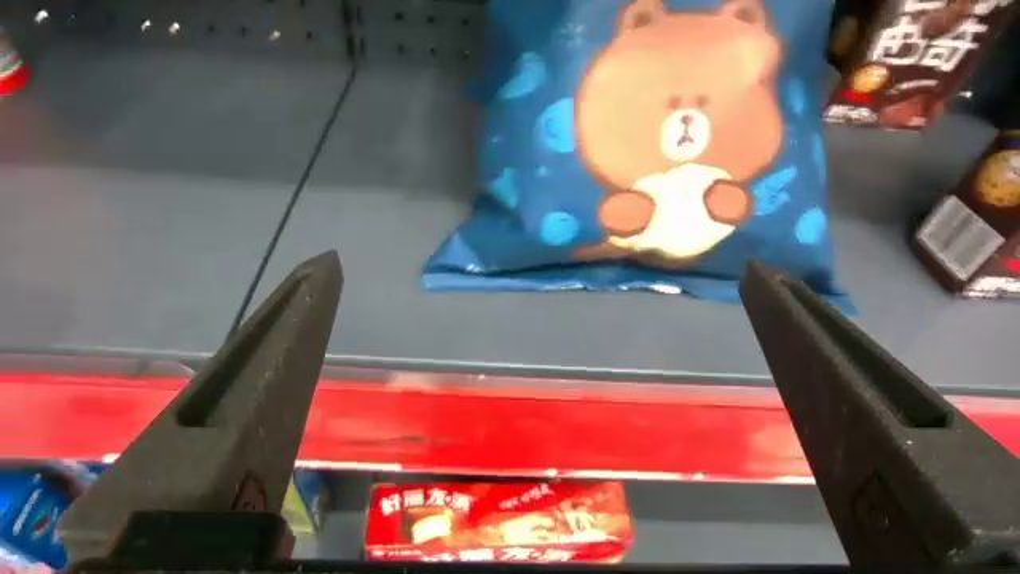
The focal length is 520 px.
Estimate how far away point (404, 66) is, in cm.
38.0
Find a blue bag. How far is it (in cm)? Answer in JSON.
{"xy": [654, 96], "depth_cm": 20.6}
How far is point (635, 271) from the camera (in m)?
0.259
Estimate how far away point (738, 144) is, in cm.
21.5
